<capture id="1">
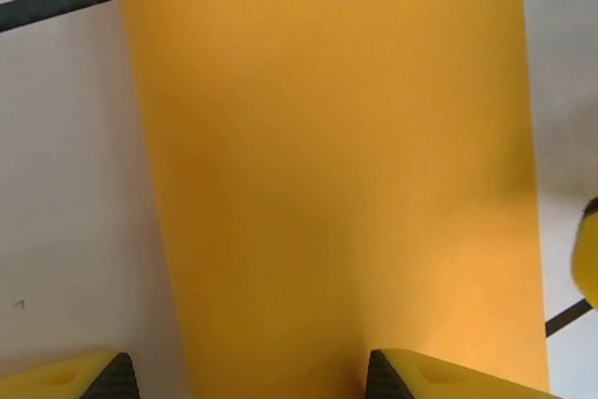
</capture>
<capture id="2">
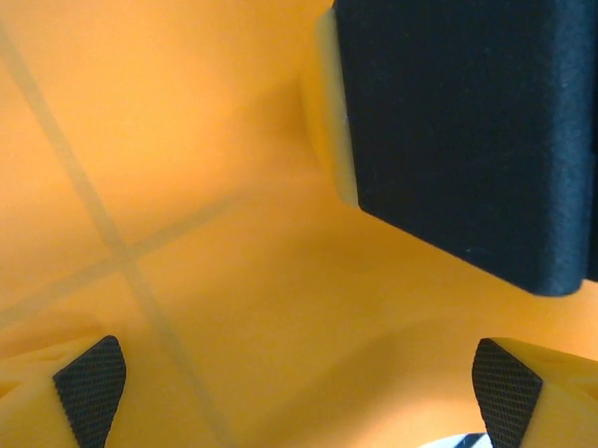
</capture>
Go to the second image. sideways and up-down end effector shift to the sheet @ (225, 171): 2.1 centimetres left, 3.3 centimetres up
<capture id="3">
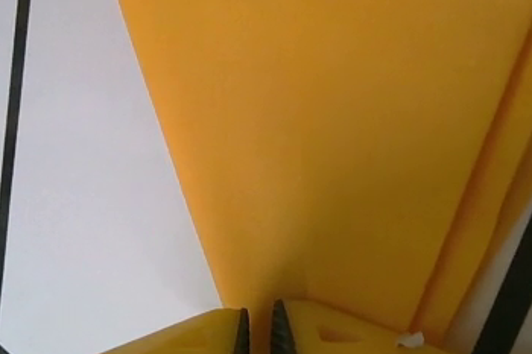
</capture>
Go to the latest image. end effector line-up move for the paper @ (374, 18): 1.4 centimetres right, 4.9 centimetres up
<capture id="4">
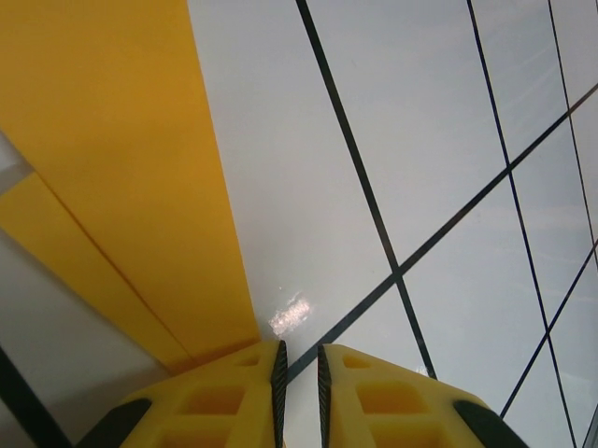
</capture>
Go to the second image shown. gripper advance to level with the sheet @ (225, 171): 3.8 centimetres
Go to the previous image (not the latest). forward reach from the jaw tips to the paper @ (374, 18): 0.7 centimetres
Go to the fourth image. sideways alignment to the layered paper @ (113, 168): 3.8 centimetres left
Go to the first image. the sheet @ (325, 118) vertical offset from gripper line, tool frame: 3.8 centimetres up
